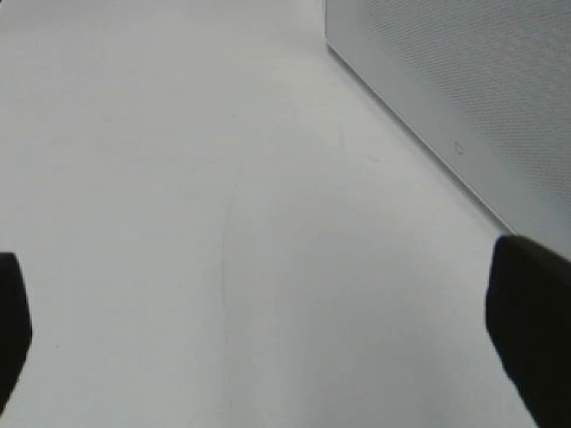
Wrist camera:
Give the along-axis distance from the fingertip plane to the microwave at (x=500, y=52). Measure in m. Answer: 0.238m in the pointing direction.
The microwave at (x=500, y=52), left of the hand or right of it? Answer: Hmm, right.
